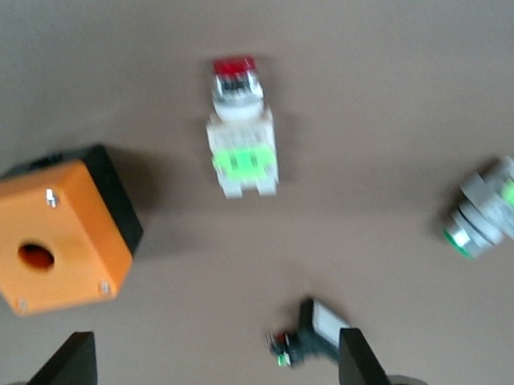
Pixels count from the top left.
Before approaching the button, the arm must first move 1 cm right and 8 cm up.
Along where the gripper points, the separation between its tips and the button is 8 cm.
